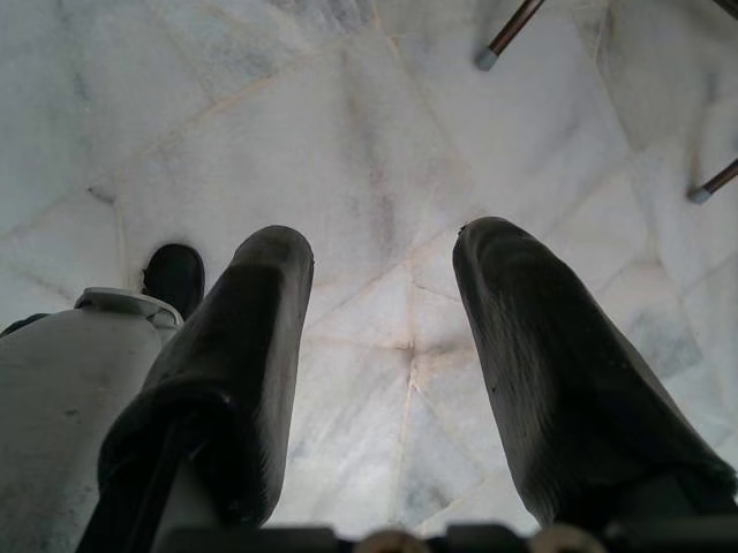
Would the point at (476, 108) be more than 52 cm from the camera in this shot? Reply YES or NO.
YES
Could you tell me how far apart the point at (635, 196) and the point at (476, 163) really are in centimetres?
32.1 cm
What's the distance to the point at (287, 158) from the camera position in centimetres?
62.3 cm
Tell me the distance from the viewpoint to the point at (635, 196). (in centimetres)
80.7 cm
